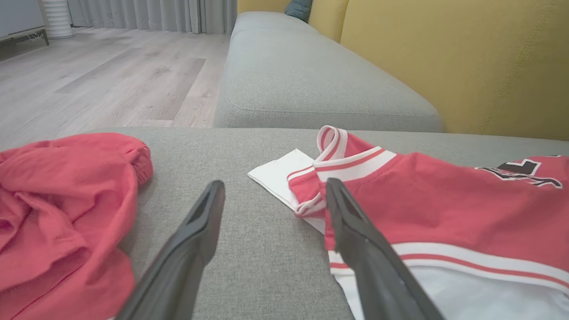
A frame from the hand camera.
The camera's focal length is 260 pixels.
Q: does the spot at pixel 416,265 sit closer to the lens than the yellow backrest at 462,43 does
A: yes
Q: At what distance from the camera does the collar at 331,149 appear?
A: From where the picture was taken, the collar at 331,149 is about 21.3 centimetres away.
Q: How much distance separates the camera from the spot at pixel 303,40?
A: Relative to the camera, the spot at pixel 303,40 sits at a depth of 114.4 centimetres.
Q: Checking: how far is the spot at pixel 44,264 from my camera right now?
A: From where the picture was taken, the spot at pixel 44,264 is about 13.8 centimetres away.
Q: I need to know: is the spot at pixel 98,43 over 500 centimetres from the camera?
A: no
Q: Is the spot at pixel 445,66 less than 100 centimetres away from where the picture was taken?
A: yes
